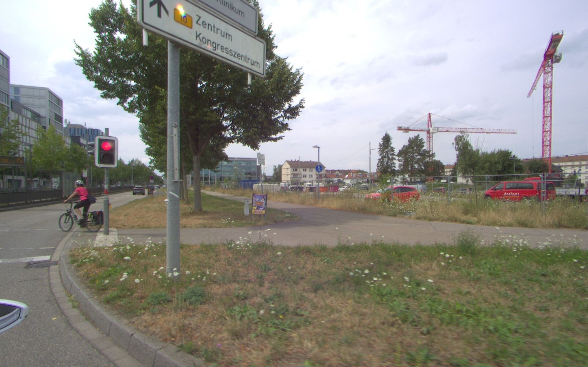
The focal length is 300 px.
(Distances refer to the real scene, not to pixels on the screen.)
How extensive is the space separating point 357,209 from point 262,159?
6.83 meters

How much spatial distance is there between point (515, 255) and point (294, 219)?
8.99m

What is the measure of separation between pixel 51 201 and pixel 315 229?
94.1 feet

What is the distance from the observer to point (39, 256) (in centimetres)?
684

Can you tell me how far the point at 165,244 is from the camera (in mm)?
7526

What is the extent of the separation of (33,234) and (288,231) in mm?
8431

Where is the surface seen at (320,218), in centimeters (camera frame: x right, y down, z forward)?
(126, 137, 1462)

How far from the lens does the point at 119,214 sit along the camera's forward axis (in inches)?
617

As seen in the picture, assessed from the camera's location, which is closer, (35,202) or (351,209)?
(351,209)

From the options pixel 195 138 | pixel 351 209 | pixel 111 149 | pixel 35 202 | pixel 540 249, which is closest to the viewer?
pixel 540 249

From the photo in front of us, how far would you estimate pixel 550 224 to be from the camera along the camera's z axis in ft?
35.0

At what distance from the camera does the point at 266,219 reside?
14.0 meters

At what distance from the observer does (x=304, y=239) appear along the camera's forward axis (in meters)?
9.11

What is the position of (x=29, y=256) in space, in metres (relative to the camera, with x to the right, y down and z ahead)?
(-6.00, 1.46, 6.81)

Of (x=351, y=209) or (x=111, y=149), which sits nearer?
(x=111, y=149)

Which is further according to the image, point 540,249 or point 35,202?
point 35,202

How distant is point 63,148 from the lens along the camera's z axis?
31.0 m

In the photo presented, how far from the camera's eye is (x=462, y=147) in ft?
207

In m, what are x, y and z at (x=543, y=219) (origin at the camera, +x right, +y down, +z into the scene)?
(8.95, 1.06, 10.80)

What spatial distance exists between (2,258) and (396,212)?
1411cm

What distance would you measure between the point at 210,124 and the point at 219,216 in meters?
4.41

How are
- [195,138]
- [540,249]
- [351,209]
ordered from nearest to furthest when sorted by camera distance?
1. [540,249]
2. [195,138]
3. [351,209]

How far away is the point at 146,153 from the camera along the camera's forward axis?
3467 centimetres
